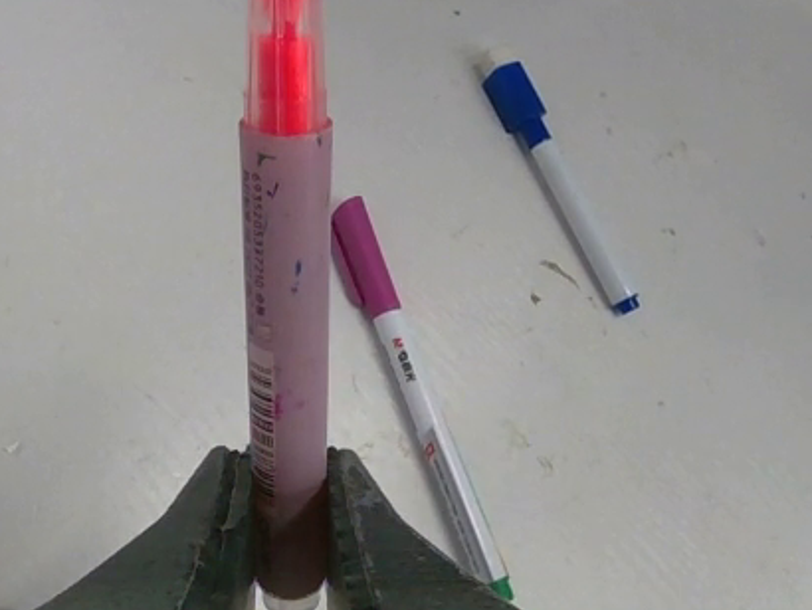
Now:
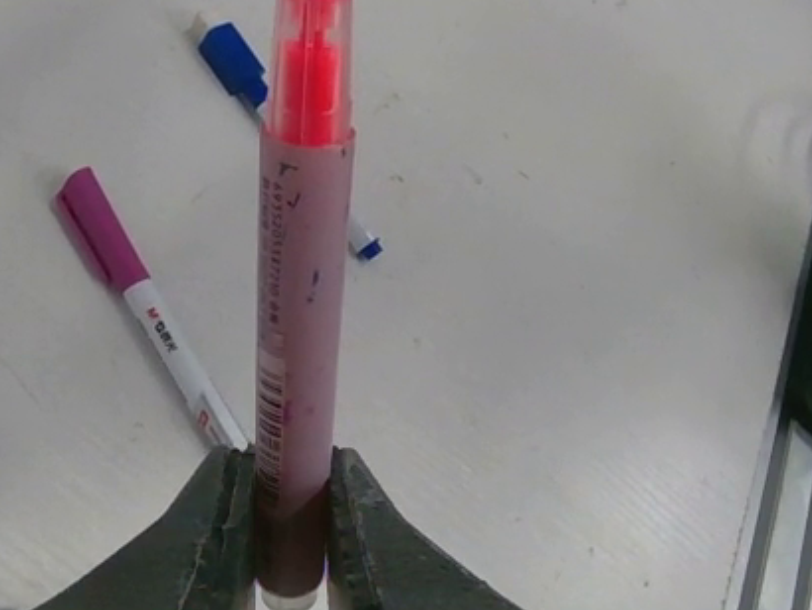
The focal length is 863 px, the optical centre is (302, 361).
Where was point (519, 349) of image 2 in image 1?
[777, 429]
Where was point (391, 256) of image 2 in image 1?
[648, 313]
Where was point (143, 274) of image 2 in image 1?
[395, 304]
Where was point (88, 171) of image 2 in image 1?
[358, 200]
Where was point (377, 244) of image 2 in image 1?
[635, 300]
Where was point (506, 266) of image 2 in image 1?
[777, 337]
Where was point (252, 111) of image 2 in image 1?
[526, 151]
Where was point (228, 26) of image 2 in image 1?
[516, 65]
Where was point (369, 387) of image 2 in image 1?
[602, 444]
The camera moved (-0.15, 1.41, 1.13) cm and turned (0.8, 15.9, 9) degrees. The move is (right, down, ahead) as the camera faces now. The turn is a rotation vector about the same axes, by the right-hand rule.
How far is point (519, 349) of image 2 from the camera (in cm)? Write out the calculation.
Same point in image 1: (777, 429)
Lens distortion: small
With the camera's turn undone = (777, 429) rotated by (-0.8, -15.9, -9) degrees = (506, 384)
Disparity in y = 384 - 349 = 35 px
Pixels from centre = 384 - 361 = 23 px
Depth = (focal length * move down - pixels from centre * move ahead) / disparity = (863 * 1.41 - 23 * 1.13) / 35 = (1216.83 - 25.99) / 35 = 1190.84 / 35 = 34.0 cm
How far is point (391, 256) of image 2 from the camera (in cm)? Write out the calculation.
Same point in image 1: (648, 313)
Lens distortion: small
With the camera's turn undone = (648, 313) rotated by (-0.8, -15.9, -9) degrees = (383, 296)
Disparity in y = 296 - 256 = 40 px
Pixels from centre = 296 - 361 = -65 px
Depth = (focal length * move down - pixels from centre * move ahead) / disparity = (863 * 1.41 - (-65) * 1.13) / 40 = (1216.83 - (-73.45)) / 40 = 1290.28 / 40 = 32.3 cm
